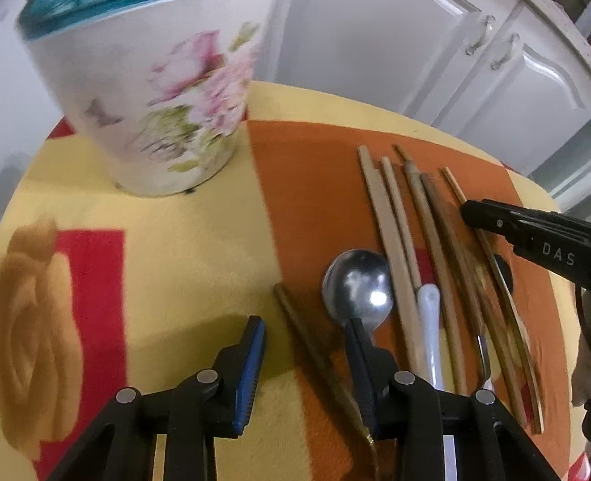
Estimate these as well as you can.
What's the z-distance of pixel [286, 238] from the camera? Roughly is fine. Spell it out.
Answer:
One hundred forty-six millimetres
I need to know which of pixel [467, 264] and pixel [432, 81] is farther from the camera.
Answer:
Pixel [432, 81]
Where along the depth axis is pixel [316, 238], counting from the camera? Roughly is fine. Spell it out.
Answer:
One hundred forty-nine millimetres
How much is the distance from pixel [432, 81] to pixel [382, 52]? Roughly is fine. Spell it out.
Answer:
One hundred twenty-six millimetres
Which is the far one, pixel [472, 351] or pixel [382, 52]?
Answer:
Pixel [382, 52]
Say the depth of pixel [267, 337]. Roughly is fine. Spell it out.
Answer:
One hundred twenty-two millimetres
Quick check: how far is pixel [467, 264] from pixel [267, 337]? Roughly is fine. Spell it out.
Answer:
One hundred thirty-seven millimetres
